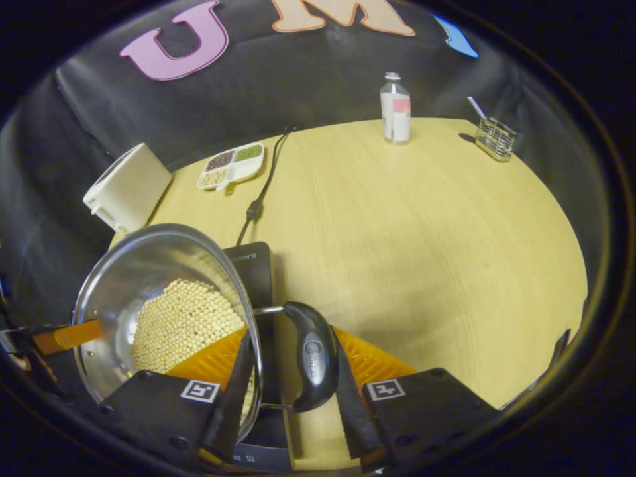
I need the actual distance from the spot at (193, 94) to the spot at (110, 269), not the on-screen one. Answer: 520 millimetres
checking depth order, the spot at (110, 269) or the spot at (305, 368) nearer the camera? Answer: The spot at (305, 368)
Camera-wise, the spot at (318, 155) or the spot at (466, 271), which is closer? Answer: The spot at (466, 271)
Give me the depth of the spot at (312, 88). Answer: 431 millimetres
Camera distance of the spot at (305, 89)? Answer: 432 millimetres
